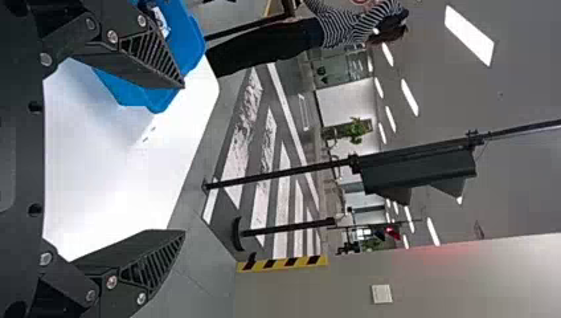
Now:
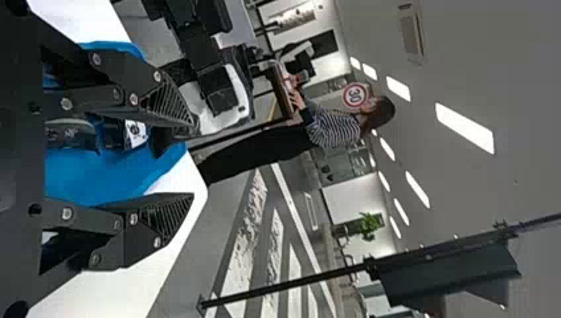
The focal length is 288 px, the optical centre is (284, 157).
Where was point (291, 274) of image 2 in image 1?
[281, 168]
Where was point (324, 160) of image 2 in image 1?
[321, 62]
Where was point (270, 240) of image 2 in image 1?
[264, 137]
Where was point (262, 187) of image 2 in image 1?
[258, 86]
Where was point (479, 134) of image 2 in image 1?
[481, 44]
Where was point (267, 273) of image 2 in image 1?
[261, 166]
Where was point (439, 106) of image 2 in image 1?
[450, 9]
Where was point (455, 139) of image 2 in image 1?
[457, 48]
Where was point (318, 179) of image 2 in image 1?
[312, 81]
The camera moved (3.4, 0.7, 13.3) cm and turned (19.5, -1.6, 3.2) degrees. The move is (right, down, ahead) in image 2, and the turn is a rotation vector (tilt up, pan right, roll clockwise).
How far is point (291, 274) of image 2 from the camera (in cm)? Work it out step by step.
Same point in image 1: (281, 168)
Lens distortion: small
With the camera's turn undone = (281, 168) rotated by (-19.5, 1.6, -3.2) degrees = (293, 271)
Disparity in y = 271 - 274 = -3 px, too small to triangulate
Depth ≈ 417.7 cm
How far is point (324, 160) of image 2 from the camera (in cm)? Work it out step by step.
Same point in image 1: (321, 62)
Lens distortion: small
With the camera's turn undone = (321, 62) rotated by (-19.5, 1.6, -3.2) degrees = (325, 161)
Disparity in x = 325 - 324 = 1 px, too small to triangulate
Depth ≈ 724.1 cm
